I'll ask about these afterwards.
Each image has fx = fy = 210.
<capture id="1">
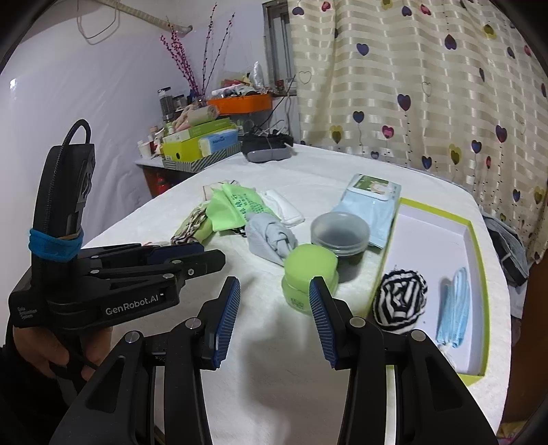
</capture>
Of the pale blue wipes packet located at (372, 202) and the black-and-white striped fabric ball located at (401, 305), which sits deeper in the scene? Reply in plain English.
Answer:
Looks like the pale blue wipes packet.
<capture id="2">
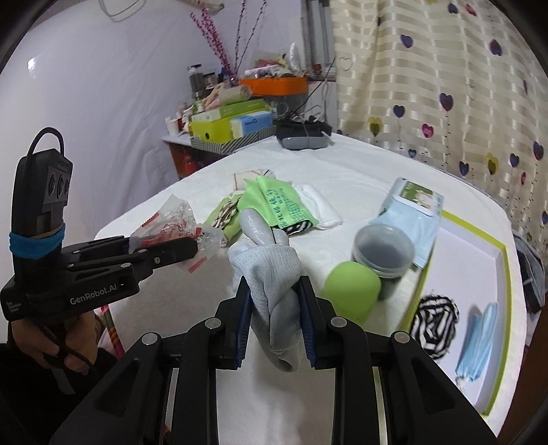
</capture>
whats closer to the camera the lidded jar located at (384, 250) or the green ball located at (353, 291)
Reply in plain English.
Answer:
Closer: the green ball
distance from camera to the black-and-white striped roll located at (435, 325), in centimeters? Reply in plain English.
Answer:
It's 14.1 centimetres away.
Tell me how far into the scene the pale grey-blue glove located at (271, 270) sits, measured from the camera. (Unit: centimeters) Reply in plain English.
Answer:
The pale grey-blue glove located at (271, 270) sits about 10.4 centimetres away.
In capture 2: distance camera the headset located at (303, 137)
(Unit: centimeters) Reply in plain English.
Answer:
Approximately 52.3 centimetres.
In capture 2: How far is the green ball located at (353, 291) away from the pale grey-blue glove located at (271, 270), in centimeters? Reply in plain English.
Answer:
Just about 9.5 centimetres.
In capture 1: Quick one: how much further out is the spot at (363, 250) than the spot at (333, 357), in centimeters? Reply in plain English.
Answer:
Estimated 14.8 centimetres.
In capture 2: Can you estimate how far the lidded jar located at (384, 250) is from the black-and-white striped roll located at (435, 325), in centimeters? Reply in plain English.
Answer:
It comes to 9.8 centimetres.
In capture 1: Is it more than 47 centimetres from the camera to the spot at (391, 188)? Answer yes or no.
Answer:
no
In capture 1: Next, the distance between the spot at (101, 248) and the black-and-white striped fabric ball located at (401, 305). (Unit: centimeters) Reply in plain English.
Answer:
Just about 29.1 centimetres.
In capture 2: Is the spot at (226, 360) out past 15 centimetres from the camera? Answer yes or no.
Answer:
no
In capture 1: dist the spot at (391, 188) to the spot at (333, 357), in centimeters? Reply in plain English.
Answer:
About 29.9 centimetres apart.
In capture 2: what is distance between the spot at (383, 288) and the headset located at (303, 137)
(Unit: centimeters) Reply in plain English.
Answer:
About 45.4 centimetres.
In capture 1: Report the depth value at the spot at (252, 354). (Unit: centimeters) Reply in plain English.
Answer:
The depth is 17.8 centimetres.
